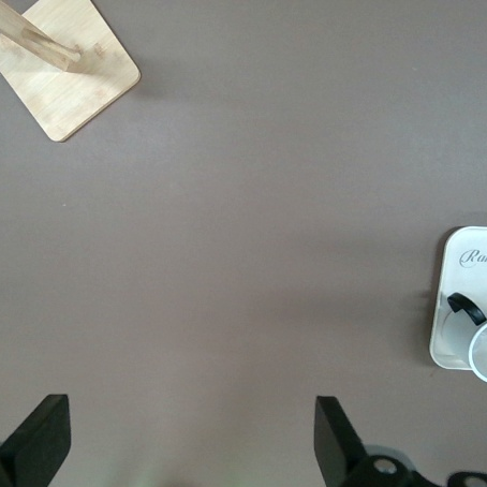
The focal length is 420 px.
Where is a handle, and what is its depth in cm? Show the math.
Pixel: (458, 303)
Endpoints: (448, 296), (486, 320)
Size in pixels = sqrt((486 - 448)**2 + (320 - 296)**2) = 45 px
Physical size ~ 6.1 cm
Depth = focal length * physical size / size in pixels = 420 * 6.1 / 45 = 56.9 cm
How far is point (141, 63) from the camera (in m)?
0.580
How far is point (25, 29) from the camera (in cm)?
44.3
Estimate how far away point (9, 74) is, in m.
0.581
